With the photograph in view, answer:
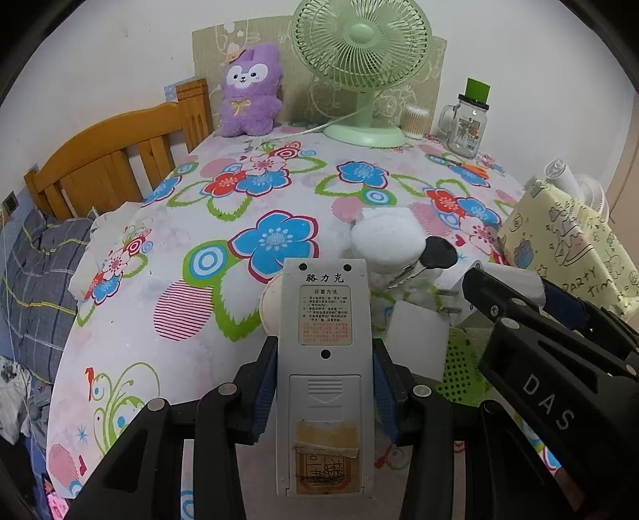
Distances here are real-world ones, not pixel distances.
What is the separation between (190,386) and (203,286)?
0.085 metres

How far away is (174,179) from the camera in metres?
0.316

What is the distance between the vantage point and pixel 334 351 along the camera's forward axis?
105 millimetres

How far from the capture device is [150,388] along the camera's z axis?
0.430ft

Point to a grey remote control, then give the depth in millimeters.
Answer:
(324,344), 107 millimeters

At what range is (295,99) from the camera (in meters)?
0.461

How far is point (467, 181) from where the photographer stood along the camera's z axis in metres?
0.344

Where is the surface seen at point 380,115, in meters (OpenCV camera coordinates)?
(0.142, -0.405, 0.497)

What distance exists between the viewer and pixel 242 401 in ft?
0.233

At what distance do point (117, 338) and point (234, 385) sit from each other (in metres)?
0.163

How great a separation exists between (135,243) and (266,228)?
0.530 feet

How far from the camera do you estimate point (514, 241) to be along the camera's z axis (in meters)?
0.202

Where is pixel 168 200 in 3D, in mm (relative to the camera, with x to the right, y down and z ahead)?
(-211, -109, 277)

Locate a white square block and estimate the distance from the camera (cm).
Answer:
(417,340), 13.2 cm

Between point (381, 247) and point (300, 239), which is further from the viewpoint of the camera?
point (300, 239)

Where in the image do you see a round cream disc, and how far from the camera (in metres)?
[270,304], 0.172 metres

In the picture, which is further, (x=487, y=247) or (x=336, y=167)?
(x=336, y=167)

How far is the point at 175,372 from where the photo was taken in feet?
0.465

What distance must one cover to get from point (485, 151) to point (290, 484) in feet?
2.699

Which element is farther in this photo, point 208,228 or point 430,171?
point 430,171
